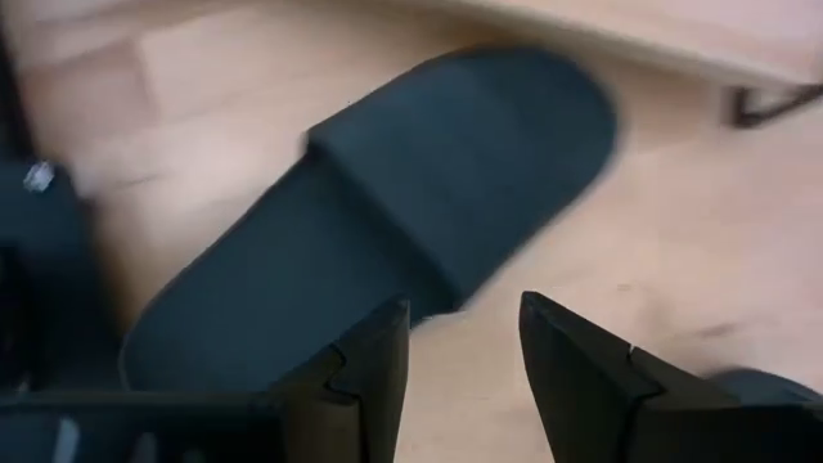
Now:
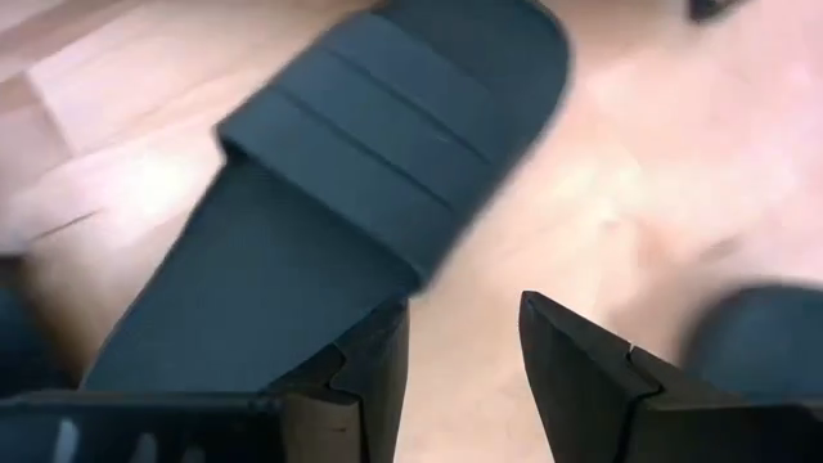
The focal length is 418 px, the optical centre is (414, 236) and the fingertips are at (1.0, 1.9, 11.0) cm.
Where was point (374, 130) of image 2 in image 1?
[441, 162]
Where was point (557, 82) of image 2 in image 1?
[601, 151]
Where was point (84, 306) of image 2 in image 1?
[135, 263]
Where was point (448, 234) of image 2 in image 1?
[490, 268]
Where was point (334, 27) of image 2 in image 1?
[423, 66]
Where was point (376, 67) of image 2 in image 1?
[451, 108]
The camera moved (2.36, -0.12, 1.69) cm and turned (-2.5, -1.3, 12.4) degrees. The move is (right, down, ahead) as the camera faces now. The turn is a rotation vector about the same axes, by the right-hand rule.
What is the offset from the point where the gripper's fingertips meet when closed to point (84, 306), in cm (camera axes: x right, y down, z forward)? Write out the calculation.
Same point in image 1: (135, 263)
Lens distortion: small
Corrected for the turn = (135, 263) rotated by (2.5, 1.3, -12.4) degrees = (160, 302)
Shift in x = 160 - 84 = 76 px
Pixels from centre = 160 - 414 = -254 px
Depth = (focal length * move right - pixels from centre * move ahead) / shift = (418 * 2.36 - (-254) * 1.69) / 76 = (986.48 - (-429.26)) / 76 = 1415.74 / 76 = 18.6 cm
Right of the camera ≈ -14.9 cm
Down from the camera ≈ 3.2 cm
From the fingertips = (right, down, depth) - fingertips = (-14.9, 3.2, 18.6) - (1.0, 1.9, 11.0) = (-15.9, 1.3, 7.6) cm
Between the fingers? no
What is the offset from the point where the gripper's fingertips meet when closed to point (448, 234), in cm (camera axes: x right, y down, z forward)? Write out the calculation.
Same point in image 1: (490, 268)
Lens distortion: small
Corrected for the turn = (490, 268) rotated by (2.5, 1.3, -12.4) degrees = (503, 232)
Shift in x = 503 - 448 = 55 px
Pixels from centre = 503 - 414 = 89 px
Depth = (focal length * move right - pixels from centre * move ahead) / shift = (418 * 2.36 - 89 * 1.69) / 55 = (986.48 - 150.41) / 55 = 836.07 / 55 = 15.2 cm
Right of the camera = (x - centre x) * depth / focal length = (448 - 414) * 15.2 / 418 = 1.2 cm
Down from the camera = (y - centre y) * depth / focal length = (234 - 236) * 15.2 / 418 = -0.1 cm
From the fingertips = (right, down, depth) - fingertips = (1.2, -0.1, 15.2) - (1.0, 1.9, 11.0) = (0.2, -2.0, 4.2) cm
Between the fingers? no
